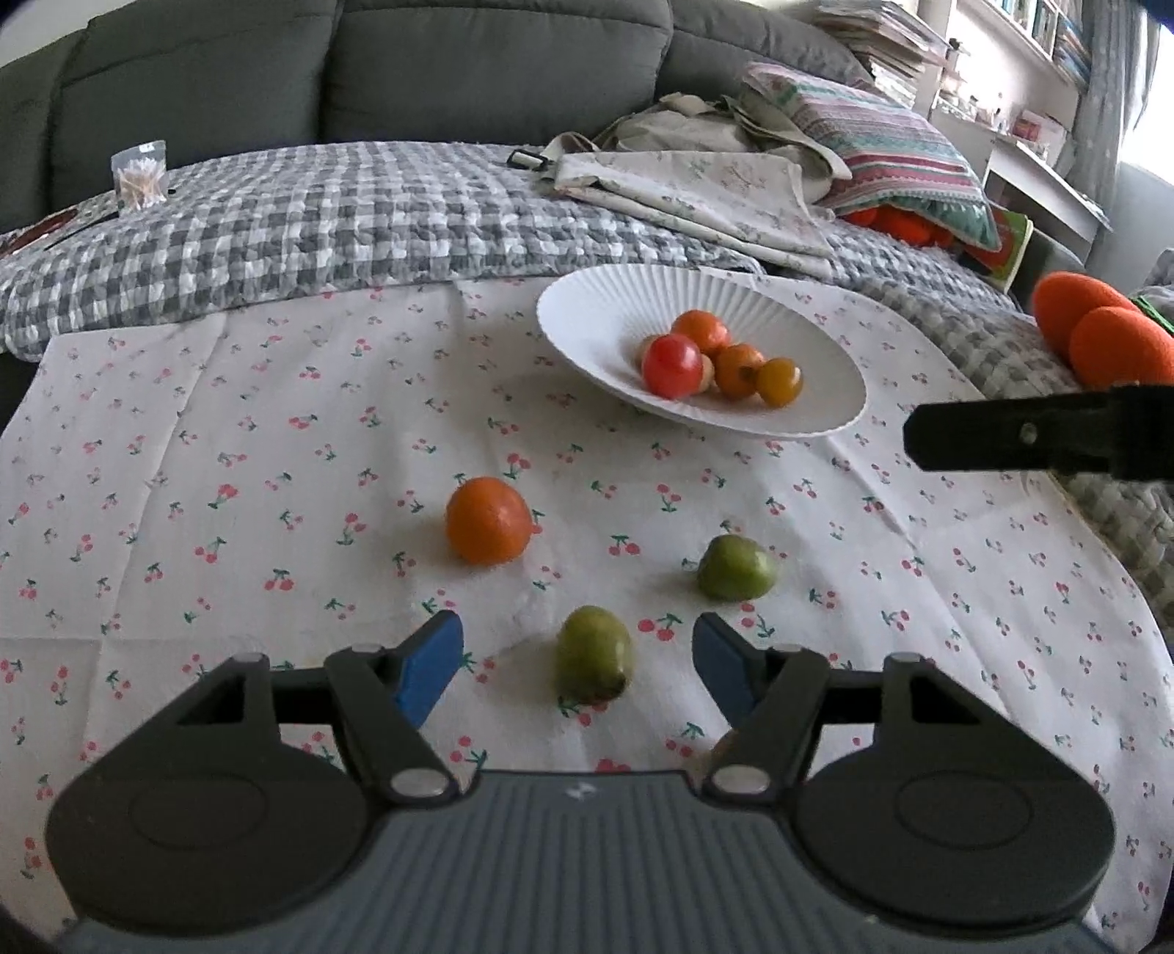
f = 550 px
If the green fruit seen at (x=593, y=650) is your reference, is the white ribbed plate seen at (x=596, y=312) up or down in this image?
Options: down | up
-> up
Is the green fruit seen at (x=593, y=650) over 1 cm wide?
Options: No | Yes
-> Yes
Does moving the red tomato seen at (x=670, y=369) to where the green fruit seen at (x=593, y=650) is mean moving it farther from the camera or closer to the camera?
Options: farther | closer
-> closer
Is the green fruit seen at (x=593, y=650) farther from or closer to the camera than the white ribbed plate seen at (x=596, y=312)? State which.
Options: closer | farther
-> closer
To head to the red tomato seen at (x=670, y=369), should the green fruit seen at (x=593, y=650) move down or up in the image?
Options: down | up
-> up
